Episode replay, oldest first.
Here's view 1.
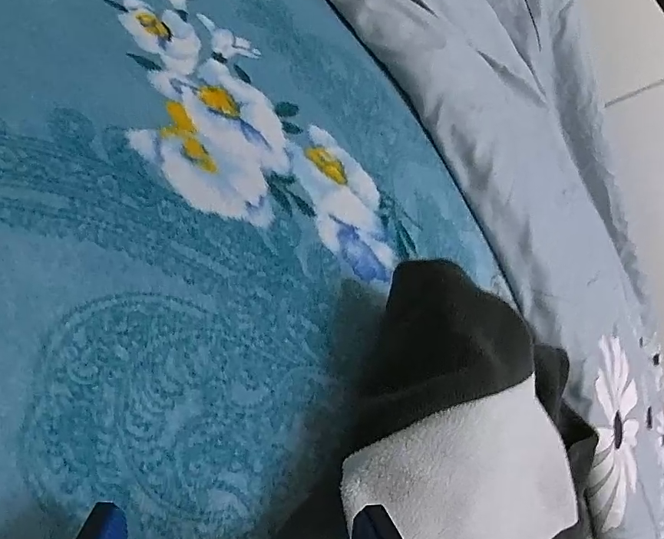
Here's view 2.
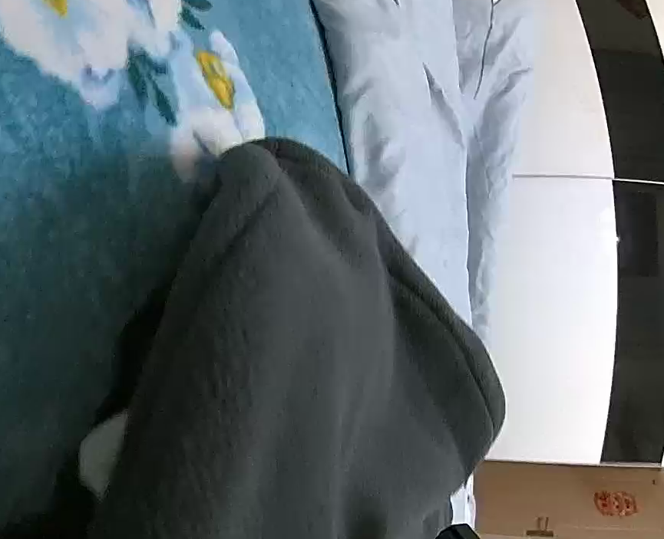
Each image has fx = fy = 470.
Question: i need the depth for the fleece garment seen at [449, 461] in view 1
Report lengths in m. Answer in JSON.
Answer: {"estimate_m": 0.163}

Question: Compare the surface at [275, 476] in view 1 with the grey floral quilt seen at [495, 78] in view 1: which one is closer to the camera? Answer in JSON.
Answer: {"estimate": "surface at [275, 476] in view 1"}

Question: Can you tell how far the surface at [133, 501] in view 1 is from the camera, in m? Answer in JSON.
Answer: {"estimate_m": 0.131}

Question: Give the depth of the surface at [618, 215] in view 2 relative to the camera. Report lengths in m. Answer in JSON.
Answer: {"estimate_m": 1.381}

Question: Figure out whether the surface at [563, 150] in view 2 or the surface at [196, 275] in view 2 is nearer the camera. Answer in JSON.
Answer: {"estimate": "surface at [196, 275] in view 2"}

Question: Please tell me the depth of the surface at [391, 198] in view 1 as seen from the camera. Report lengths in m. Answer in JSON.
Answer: {"estimate_m": 0.324}

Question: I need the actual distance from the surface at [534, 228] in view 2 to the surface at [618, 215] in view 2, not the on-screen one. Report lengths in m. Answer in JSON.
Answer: {"estimate_m": 0.317}

